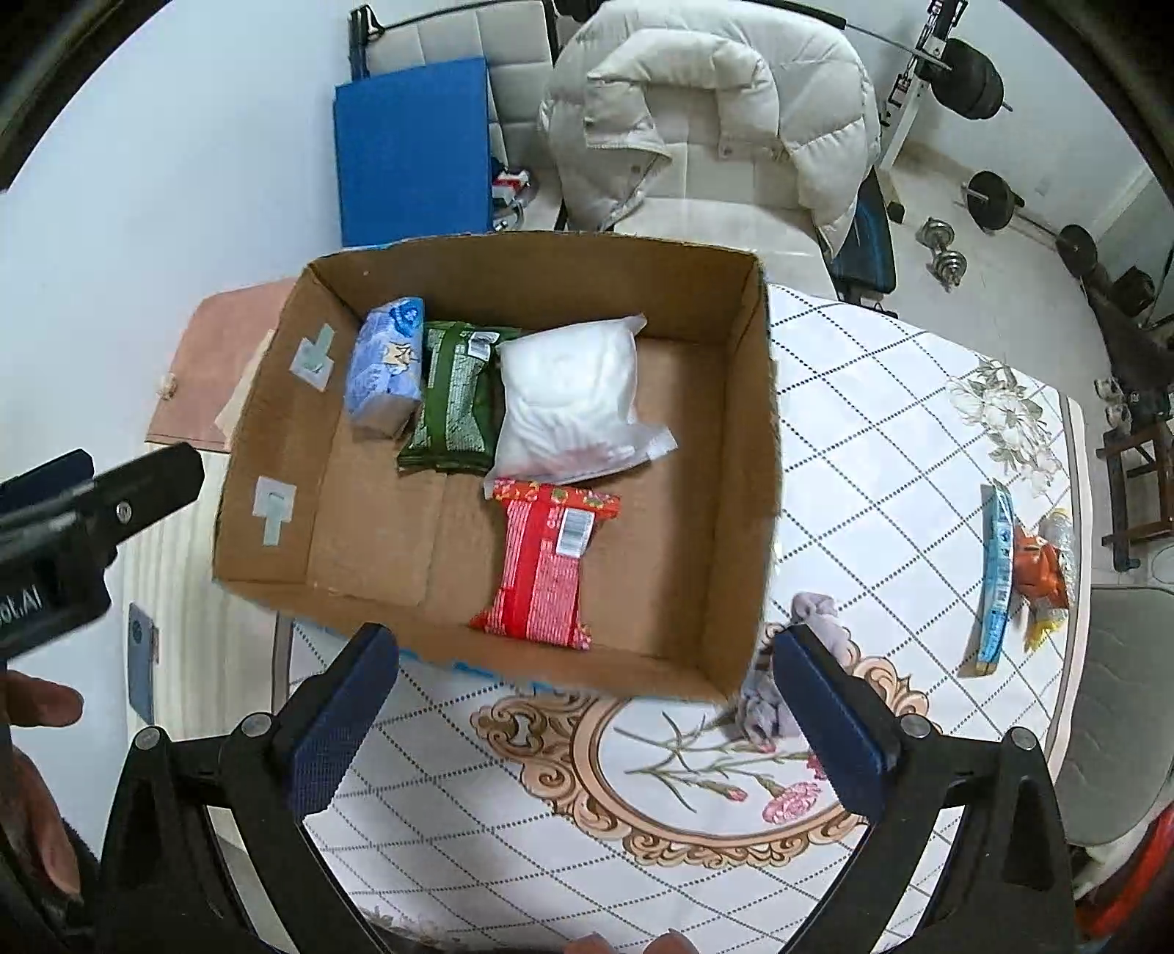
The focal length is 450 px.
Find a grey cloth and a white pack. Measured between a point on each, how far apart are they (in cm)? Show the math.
Grey cloth: at (764, 705), depth ≈ 25.6 cm
White pack: at (569, 393), depth ≈ 27.2 cm
Offset across the image ≈ 23.5 cm
Depth offset = 27.2 - 25.6 = 1.6 cm
Straight-line distance = √(offset across the image² + depth offset²) = √(23.5² + 1.6²) = 23.6 cm
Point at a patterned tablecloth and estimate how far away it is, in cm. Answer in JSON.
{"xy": [881, 470], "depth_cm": 30.7}
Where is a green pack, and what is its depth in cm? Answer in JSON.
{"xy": [456, 401], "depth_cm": 29.5}
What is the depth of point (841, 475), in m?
0.31
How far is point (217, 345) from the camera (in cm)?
40.2
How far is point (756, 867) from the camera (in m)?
0.26
